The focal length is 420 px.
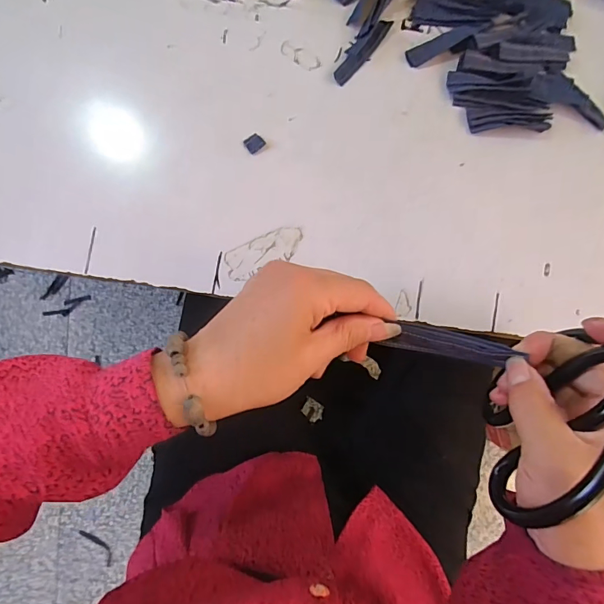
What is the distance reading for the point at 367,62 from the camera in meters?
0.302

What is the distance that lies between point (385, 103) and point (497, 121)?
0.081 meters

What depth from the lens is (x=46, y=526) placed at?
1018 mm

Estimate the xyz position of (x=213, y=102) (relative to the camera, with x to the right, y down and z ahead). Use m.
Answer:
(-0.063, -0.143, 0.298)

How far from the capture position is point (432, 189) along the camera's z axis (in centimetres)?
30.3

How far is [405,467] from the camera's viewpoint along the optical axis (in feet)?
1.679

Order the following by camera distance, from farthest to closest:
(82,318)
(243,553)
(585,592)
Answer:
(82,318), (243,553), (585,592)

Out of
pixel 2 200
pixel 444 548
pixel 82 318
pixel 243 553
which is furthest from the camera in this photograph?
pixel 82 318

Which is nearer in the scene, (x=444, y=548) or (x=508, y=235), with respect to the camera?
(x=508, y=235)

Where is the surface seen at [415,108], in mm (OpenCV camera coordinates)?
(82, -141, 301)

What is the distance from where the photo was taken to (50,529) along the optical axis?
102.0 centimetres

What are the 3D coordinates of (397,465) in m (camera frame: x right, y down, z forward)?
(0.118, 0.203, 0.516)

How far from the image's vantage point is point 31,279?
1.065 metres

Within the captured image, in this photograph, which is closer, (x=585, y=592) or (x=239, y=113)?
(x=585, y=592)

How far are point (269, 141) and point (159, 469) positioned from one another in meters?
0.425

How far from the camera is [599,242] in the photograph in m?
0.307

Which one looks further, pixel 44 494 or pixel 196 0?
pixel 196 0

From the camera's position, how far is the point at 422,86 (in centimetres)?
30.1

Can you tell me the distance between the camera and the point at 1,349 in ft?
3.437

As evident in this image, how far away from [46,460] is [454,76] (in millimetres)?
347

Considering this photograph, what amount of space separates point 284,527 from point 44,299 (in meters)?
0.946

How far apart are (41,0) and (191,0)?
0.106 meters

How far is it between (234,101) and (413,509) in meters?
0.473
